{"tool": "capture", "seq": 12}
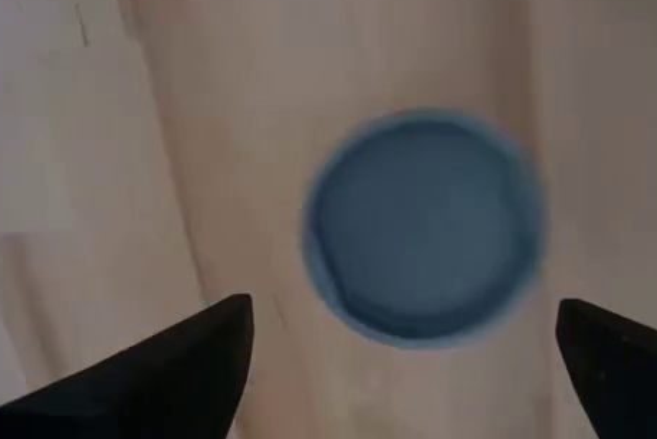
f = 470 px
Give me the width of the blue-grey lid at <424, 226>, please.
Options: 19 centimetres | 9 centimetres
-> 9 centimetres
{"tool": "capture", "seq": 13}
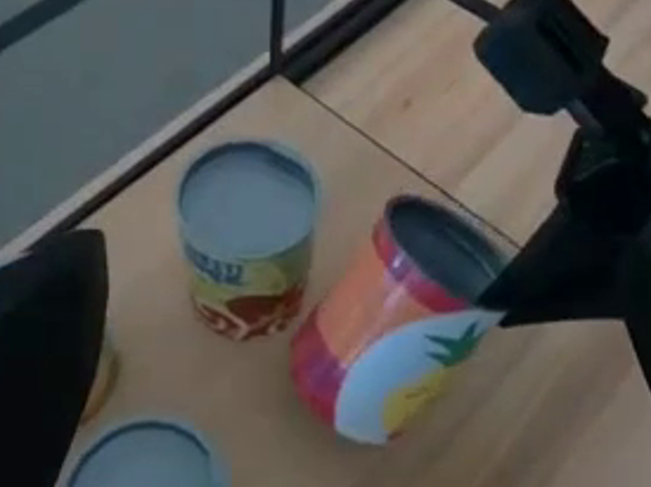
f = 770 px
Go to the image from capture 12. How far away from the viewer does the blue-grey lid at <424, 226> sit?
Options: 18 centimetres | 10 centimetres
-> 18 centimetres
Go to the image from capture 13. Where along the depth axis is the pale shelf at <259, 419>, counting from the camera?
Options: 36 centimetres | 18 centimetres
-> 36 centimetres
